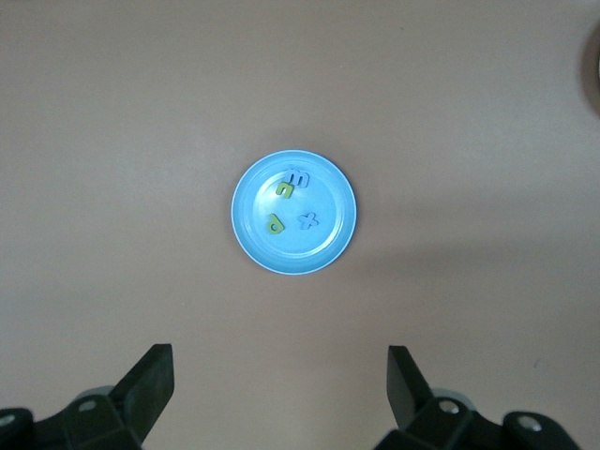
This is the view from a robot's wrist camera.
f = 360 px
Prompt: Tell me how far it is between the blue plate at <327, 249> and the surface at <199, 427>. (in cm)
Response: 40.7

Prompt: What depth does the camera see the blue plate at <327, 249> at (cm)?
Response: 59.6

Prompt: If I'm looking through this camera, how far away is the surface at <492, 345> (cm)?
Response: 62.3

Prompt: Give the range difference of the surface at <199, 427> relative to the surface at <566, 81>. (in cm)
Response: 9.1

